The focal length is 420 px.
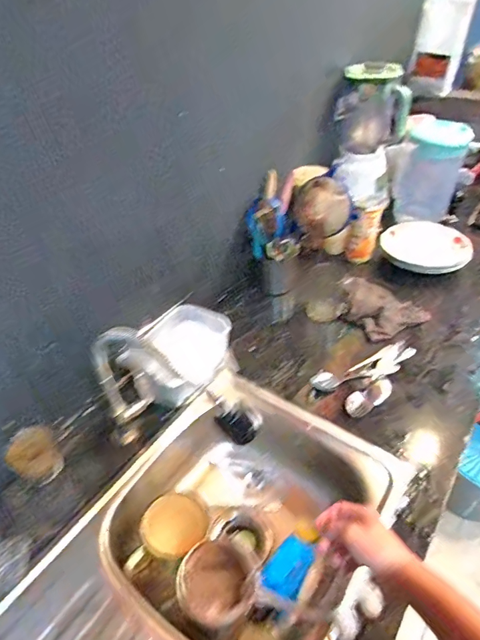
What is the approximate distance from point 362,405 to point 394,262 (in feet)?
1.58

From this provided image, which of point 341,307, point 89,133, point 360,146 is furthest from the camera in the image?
point 360,146

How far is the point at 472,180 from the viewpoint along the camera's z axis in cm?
141.5

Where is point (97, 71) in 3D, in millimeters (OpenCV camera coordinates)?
(-289, -503, 855)

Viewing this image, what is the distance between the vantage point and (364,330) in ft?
3.17

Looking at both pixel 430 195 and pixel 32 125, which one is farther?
pixel 430 195

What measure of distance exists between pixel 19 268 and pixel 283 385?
561 mm

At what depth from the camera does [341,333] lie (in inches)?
40.76

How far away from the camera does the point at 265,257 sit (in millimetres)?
1048

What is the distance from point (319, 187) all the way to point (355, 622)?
2.487ft

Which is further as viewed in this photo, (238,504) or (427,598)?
(238,504)

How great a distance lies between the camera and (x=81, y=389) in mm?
804

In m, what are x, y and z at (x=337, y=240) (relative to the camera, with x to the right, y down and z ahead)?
(0.261, -0.212, 1.151)

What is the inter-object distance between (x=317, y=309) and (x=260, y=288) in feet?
0.49

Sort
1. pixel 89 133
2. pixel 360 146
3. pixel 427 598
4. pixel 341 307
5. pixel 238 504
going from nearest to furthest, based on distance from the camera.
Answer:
pixel 427 598, pixel 238 504, pixel 89 133, pixel 341 307, pixel 360 146

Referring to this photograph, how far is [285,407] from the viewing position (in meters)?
0.81

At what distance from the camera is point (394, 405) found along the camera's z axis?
0.80 meters

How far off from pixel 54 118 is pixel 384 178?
3.030 feet

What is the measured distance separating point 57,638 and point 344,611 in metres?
0.38

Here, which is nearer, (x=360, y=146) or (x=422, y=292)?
(x=422, y=292)

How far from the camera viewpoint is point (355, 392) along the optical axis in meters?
0.81

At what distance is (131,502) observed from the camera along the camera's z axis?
2.525 ft

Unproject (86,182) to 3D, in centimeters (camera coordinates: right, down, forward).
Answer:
(-32.3, -28.8, 87.9)
